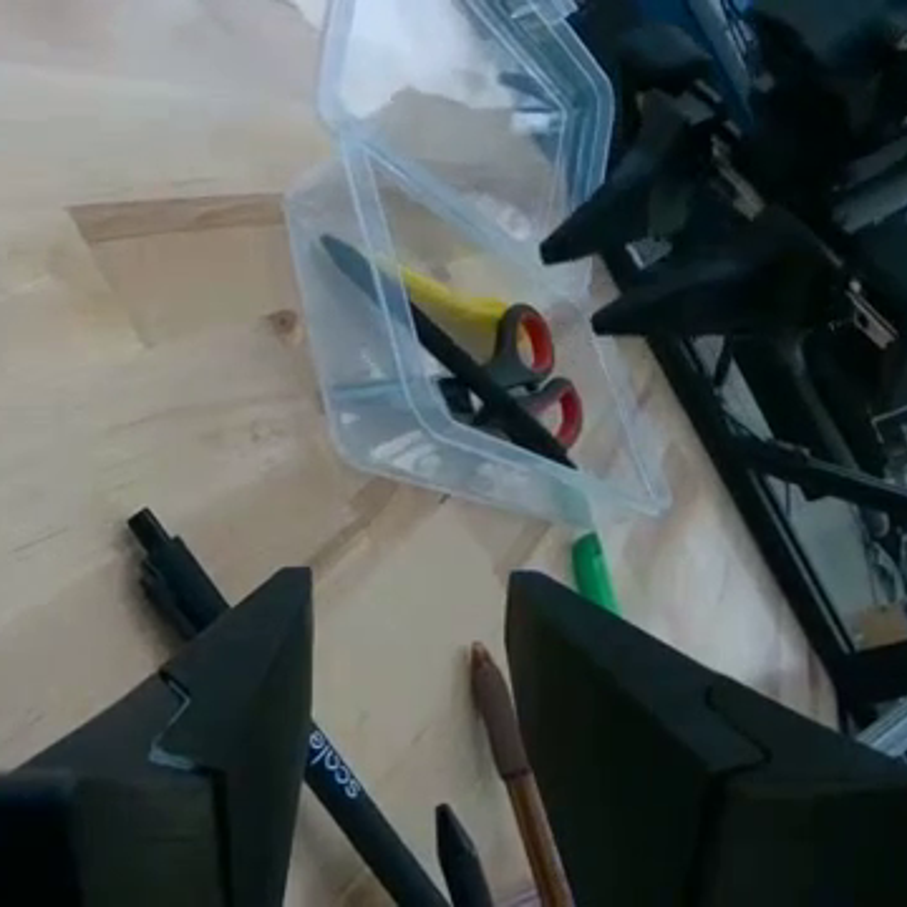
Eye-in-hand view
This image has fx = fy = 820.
Question: In the direction the gripper is pointing, how far off is the pens at x=182, y=578? A rough figure will do.
Answer: 7 centimeters

Question: I need to line up with the pens at x=182, y=578. How far sideways? A rough figure will do.
Answer: left by 5 centimeters

